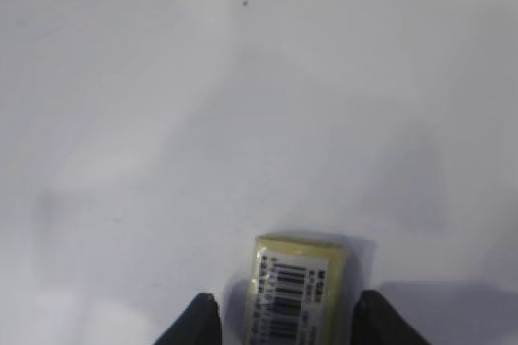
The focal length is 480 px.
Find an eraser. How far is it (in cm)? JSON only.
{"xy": [294, 304], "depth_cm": 10.9}
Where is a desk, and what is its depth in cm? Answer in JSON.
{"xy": [121, 108], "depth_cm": 12.7}
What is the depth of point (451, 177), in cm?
11.8
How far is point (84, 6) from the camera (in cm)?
12.8
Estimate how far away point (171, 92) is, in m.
0.126
